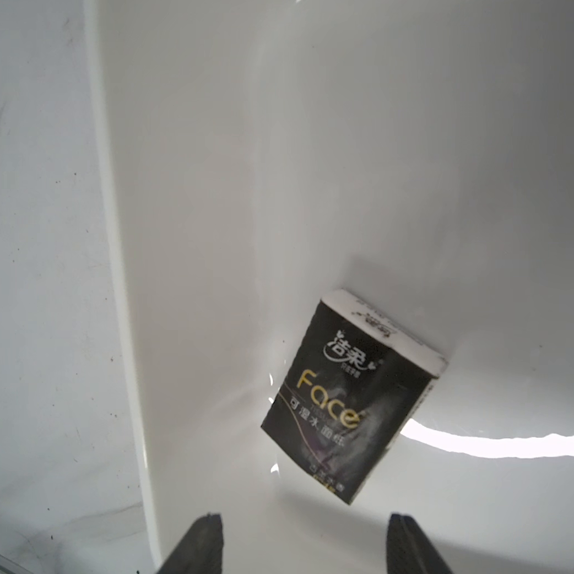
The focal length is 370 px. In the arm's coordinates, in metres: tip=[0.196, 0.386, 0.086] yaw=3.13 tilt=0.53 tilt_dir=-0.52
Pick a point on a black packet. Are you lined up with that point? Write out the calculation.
Black packet: pixel (361, 377)
Where the gripper would land: (363, 453)
Gap right in the image ≈ -0.002 m
Gap up in the image ≈ 0.027 m
Image right, in the arm's axes = (cos(yaw), sin(yaw)) = (cos(3.13), sin(3.13)) = (-1.000, 0.012)
Image up, in the arm's axes = (-sin(yaw), cos(yaw)) = (-0.012, -1.000)
Move = gap right × image right + gap up × image up = -0.002 × (-1.000, 0.012) + 0.027 × (-0.012, -1.000) = (0.002, -0.027) m
Goal = tip + move = (0.196, 0.386) + (0.002, -0.027) = (0.198, 0.359) m
Distance to move = √(0.002² + (-0.027)²) = 0.027 m
Lined up (within 0.02 m)? 0.027 ≥ 0.02, so no
